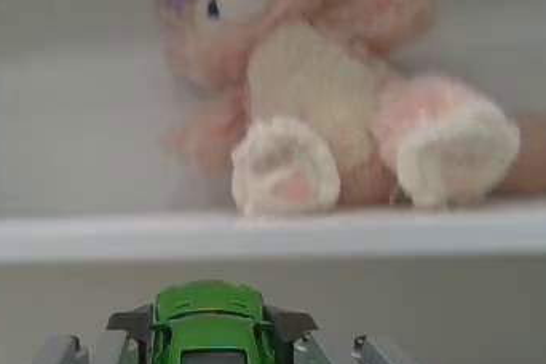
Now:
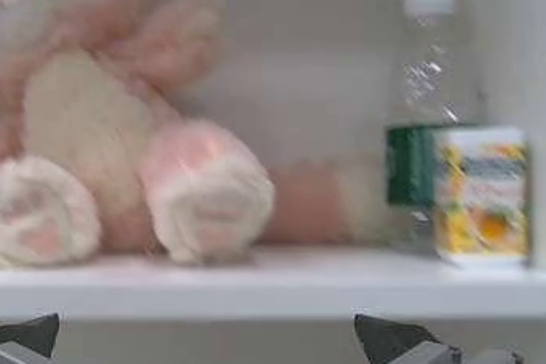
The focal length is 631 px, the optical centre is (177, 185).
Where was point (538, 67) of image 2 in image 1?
out of view
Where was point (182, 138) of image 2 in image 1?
[417, 90]
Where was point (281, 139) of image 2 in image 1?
[494, 95]
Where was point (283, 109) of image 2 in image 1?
[494, 64]
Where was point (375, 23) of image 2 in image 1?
out of view
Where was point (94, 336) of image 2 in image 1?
[311, 292]
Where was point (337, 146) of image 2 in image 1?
out of view
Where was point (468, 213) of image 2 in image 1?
out of view
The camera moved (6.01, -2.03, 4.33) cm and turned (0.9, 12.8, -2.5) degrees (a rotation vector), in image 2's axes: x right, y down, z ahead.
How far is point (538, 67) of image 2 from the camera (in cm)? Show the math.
Match in image 1: out of view, so can't triangulate
Depth ~ 34.8 cm
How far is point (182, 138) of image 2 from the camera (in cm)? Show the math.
Match in image 1: (417, 90)
Lens distortion: small
With the camera's turn undone = (417, 90) rotated by (-0.9, -12.8, 2.5) degrees = (269, 112)
Shift in x = 269 - 182 = 87 px
Pixels from centre = 269 - 177 = 92 px
Depth = (focal length * move right - pixels from centre * move ahead) / shift = (631 * 6.01 - 92 * 4.33) / 87 = (3792.31 - 398.36) / 87 = 3393.95 / 87 = 39.0 cm
